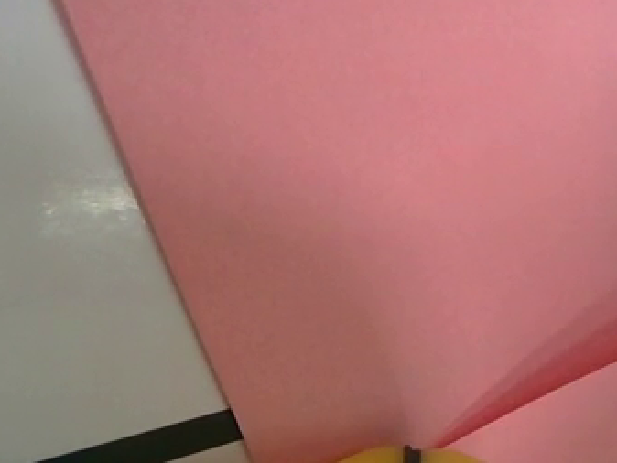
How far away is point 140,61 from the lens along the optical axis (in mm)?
76

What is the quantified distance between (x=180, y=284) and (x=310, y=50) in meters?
0.031

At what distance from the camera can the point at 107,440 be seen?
3.06 inches

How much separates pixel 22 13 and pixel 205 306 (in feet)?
0.112

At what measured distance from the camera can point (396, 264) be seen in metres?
0.093

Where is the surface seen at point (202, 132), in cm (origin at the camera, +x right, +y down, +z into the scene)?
(-1.1, -1.1, 8.0)

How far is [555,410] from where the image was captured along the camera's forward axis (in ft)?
0.359

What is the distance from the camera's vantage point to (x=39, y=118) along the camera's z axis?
72 mm

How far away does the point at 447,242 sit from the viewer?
9.7cm

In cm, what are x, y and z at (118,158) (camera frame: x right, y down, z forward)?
(-1.9, -0.7, 7.6)

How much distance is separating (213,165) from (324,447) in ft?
0.122

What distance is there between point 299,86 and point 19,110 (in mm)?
30

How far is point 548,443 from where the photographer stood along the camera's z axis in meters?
0.109

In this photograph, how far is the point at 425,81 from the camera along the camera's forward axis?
93 mm

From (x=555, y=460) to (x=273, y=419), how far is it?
51 mm

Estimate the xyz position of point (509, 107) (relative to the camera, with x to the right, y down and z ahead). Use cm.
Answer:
(2.9, -1.8, 10.0)

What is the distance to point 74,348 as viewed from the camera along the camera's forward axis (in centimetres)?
7.6

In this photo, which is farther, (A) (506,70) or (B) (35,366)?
(A) (506,70)

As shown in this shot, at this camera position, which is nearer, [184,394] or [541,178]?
[184,394]

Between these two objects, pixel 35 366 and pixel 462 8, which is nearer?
pixel 35 366
